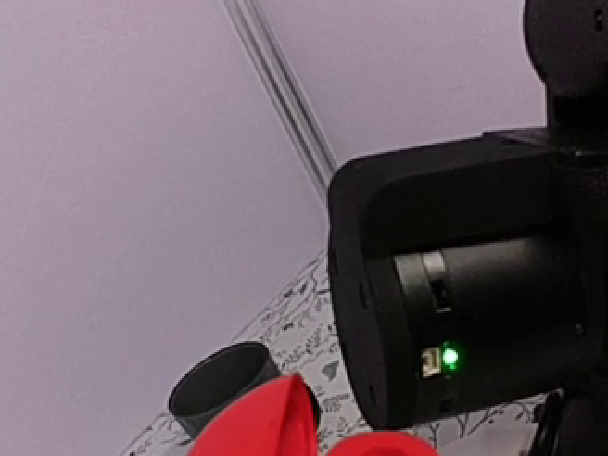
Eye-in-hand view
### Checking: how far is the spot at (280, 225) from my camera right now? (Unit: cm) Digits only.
84.8

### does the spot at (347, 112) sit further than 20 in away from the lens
Yes

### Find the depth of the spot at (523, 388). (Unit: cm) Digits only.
14.4

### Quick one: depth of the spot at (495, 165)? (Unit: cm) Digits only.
13.9

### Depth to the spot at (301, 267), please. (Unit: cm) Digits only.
86.4

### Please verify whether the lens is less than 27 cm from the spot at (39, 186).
No

